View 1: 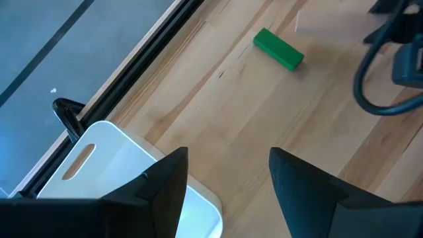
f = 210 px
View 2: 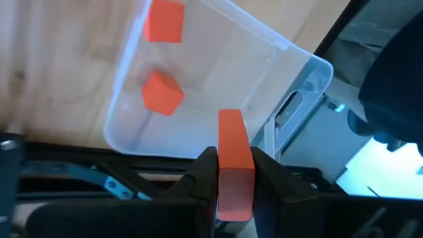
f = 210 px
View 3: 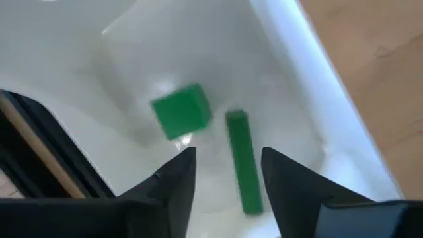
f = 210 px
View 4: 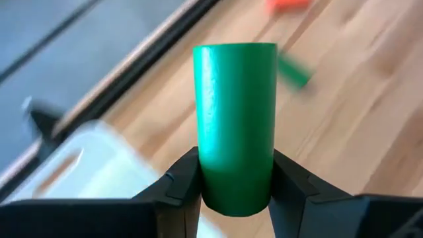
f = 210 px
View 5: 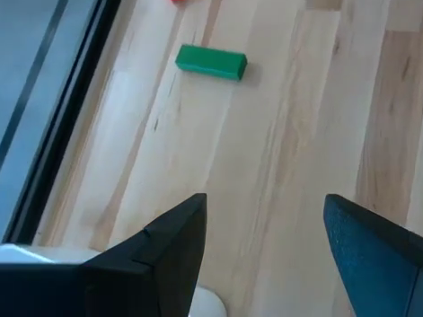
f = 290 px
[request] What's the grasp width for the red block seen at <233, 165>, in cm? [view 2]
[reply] 1.4 cm.
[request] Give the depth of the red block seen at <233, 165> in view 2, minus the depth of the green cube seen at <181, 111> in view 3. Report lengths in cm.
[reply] -6.0 cm.
